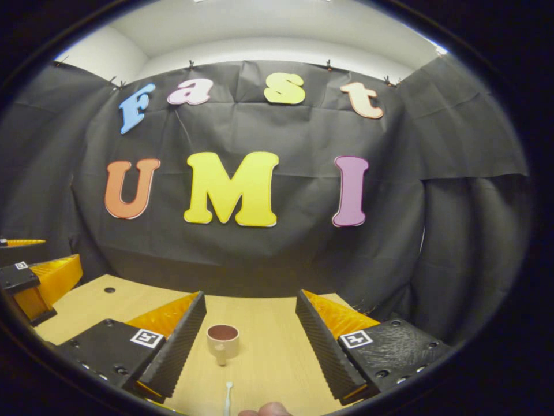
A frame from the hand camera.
What depth does the camera see pixel (383, 290) at (centimeters)? Just the number. 70.2
Tell me how far into the scene pixel (344, 129) sits, measured from the camera. Measure in centimeters. Just the number. 70.4
What distance is there between pixel (219, 260) and pixel (139, 112) (centimeters)? Just the number. 91.4
Work out how far pixel (360, 251) is from the camera's viewpoint. Measure in centimeters. Just the number. 69.0
Depth reading at pixel (139, 112) (centimeters)? Just the number. 66.0
Work out how far pixel (241, 255) is from the camera's viewpoint. Measure in centimeters. Just the number. 63.6
Distance of pixel (356, 121) from the lens (centimeters)? Just the number. 71.0
